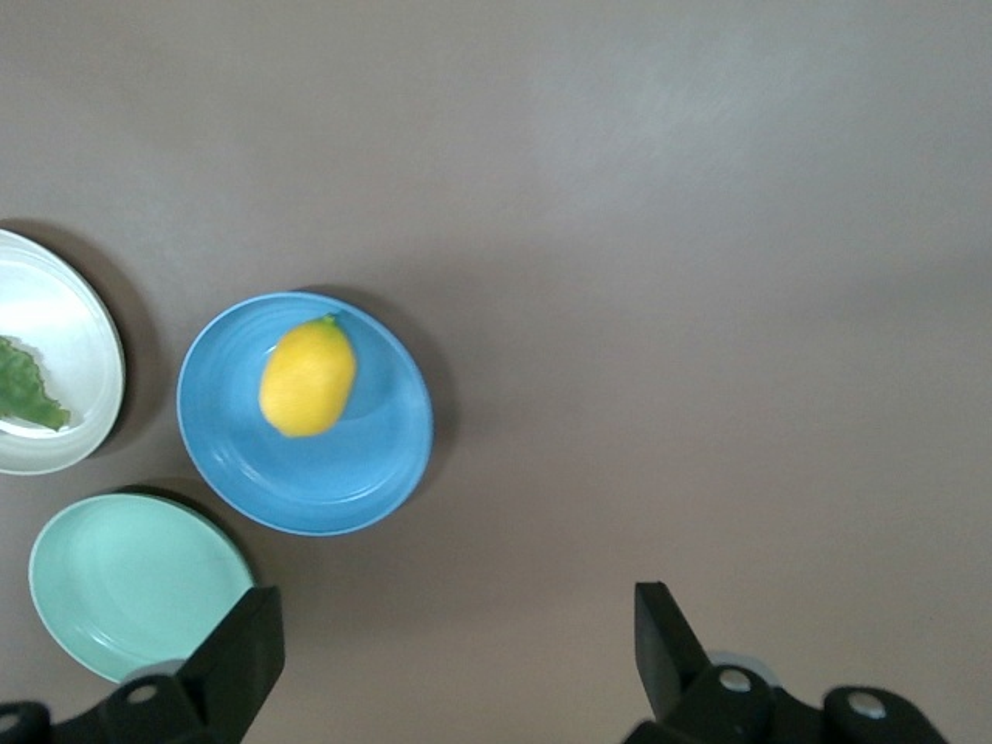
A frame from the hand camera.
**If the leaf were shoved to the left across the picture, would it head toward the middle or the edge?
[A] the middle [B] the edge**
B

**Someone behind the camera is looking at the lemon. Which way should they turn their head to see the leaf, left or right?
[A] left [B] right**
A

